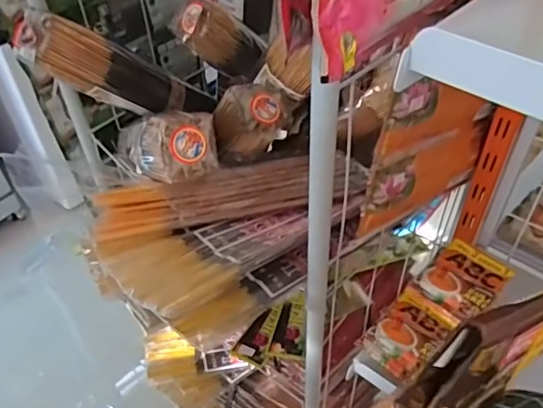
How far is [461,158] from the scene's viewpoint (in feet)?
2.200

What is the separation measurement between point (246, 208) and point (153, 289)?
0.560 feet

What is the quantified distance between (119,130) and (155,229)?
0.280 meters

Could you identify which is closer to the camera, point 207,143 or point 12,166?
point 207,143

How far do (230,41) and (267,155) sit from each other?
16.3cm

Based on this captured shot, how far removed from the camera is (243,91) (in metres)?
0.646

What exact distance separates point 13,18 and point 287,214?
41.0 centimetres

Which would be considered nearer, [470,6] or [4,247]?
[470,6]

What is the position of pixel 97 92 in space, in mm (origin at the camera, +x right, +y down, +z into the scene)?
(-222, -137, 700)

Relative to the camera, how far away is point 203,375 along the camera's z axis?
94.8 centimetres

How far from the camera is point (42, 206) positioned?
2125mm

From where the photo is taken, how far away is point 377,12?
0.379 meters

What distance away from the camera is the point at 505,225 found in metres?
0.759

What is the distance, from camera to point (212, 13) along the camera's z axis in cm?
68.9

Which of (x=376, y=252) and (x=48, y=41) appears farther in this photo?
(x=376, y=252)

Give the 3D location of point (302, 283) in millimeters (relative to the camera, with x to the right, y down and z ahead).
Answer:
(34, 89, 572)

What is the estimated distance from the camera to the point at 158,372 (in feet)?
3.139

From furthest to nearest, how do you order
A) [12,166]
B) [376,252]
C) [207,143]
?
[12,166] → [376,252] → [207,143]

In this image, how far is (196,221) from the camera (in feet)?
2.034

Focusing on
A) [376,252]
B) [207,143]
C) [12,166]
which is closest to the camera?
[207,143]

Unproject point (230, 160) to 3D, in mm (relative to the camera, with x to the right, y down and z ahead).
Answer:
(-52, -51, 682)

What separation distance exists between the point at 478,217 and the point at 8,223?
186.3cm

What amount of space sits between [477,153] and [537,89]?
36.2cm
